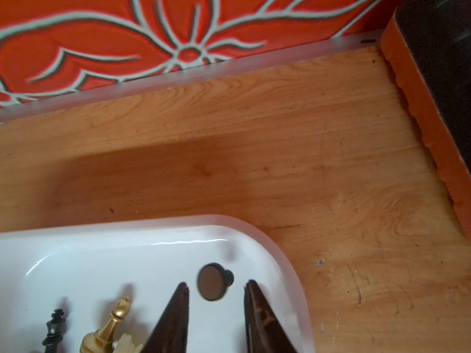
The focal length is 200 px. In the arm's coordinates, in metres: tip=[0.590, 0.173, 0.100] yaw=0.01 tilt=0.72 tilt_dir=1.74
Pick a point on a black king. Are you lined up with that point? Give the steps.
Black king: at (53, 328)
Spot straight below the gripper: (231, 266)
Offset right in the image: about -0.145 m
Offset up in the image: about -0.049 m
Image right, in the arm's axes = (cos(yaw), sin(yaw)) = (cos(0.01), sin(0.01)) = (1.000, 0.010)
Image up, in the arm's axes = (-sin(yaw), cos(yaw)) = (-0.010, 1.000)
Move = offset right * image right + offset up * image up = -0.145 * (1.000, 0.010) + (-0.049) * (-0.010, 1.000) = (-0.145, -0.050) m
Target = tip + move = (0.590, 0.173) + (-0.145, -0.050) = (0.445, 0.123) m
Length of the move = sqrt((-0.145)^2 + (-0.050)^2) = 0.153 m
Lined up (within 0.02 m)? 0.153 >= 0.02, so no
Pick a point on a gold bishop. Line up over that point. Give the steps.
Gold bishop: at (105, 332)
Spot straight below the gripper: (231, 266)
Offset right in the image: about -0.097 m
Offset up in the image: about -0.046 m
Image right, in the arm's axes = (cos(yaw), sin(yaw)) = (cos(0.01), sin(0.01)) = (1.000, 0.010)
Image up, in the arm's axes = (-sin(yaw), cos(yaw)) = (-0.010, 1.000)
Move = offset right * image right + offset up * image up = -0.097 * (1.000, 0.010) + (-0.046) * (-0.010, 1.000) = (-0.097, -0.047) m
Target = tip + move = (0.590, 0.173) + (-0.097, -0.047) = (0.493, 0.126) m
Length of the move = sqrt((-0.097)^2 + (-0.047)^2) = 0.108 m
Already lined up (within 0.02 m)? 0.108 >= 0.02, so no
